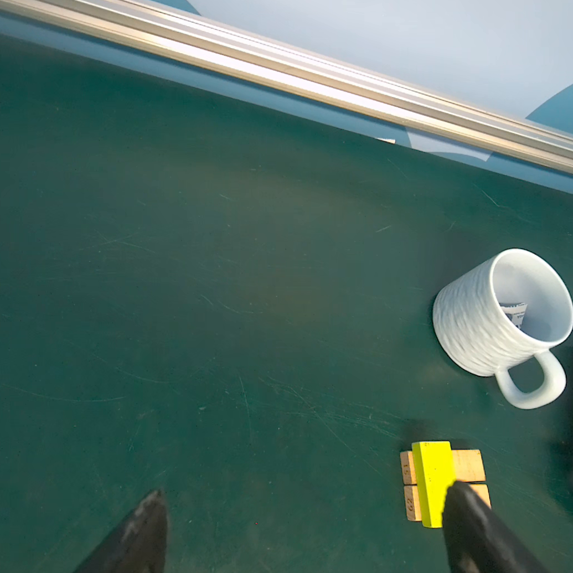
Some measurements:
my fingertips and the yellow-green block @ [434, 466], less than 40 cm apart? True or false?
true
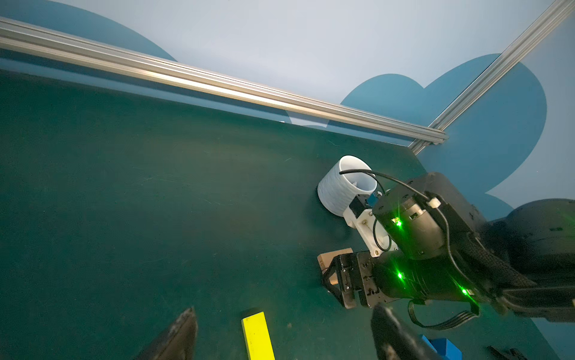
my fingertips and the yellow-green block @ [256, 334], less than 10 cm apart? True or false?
false
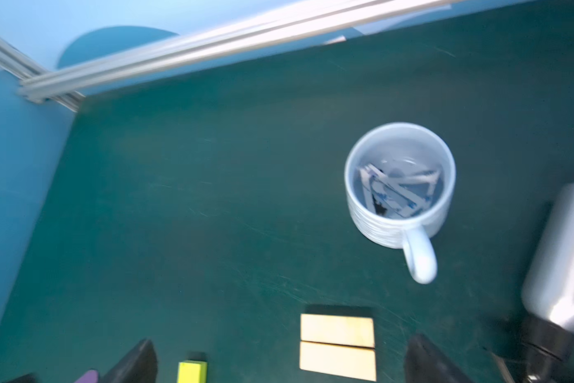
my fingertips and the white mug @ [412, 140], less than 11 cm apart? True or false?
false
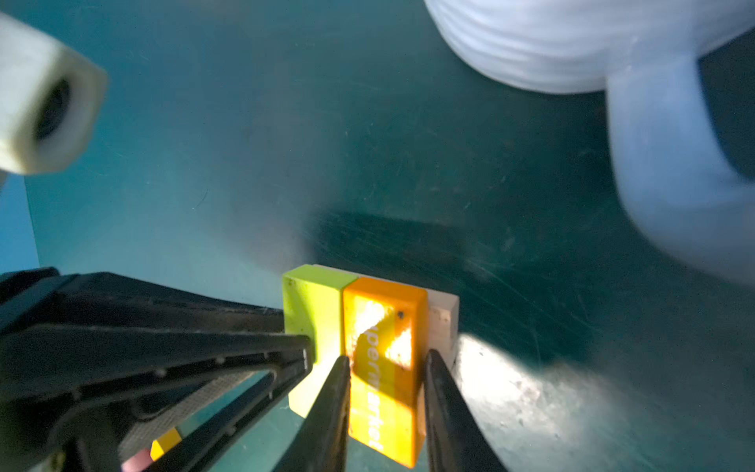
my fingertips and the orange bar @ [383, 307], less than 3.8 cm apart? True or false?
true
